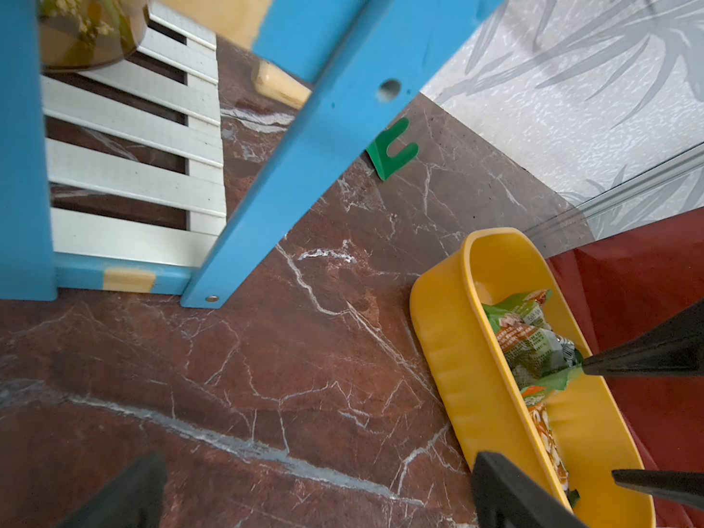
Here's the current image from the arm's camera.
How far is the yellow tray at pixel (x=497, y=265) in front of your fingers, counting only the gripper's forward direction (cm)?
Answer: 23.5
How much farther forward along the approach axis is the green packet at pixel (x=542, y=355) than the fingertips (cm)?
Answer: 14.6
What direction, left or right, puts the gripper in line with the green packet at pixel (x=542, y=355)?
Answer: right
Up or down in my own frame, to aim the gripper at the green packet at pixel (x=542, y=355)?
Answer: down
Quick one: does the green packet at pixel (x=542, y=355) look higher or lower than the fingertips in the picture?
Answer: higher
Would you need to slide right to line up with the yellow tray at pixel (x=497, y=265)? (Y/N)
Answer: Y
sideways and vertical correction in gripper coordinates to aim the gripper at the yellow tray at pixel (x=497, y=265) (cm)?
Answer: 18.0 to the right; 4.1 down
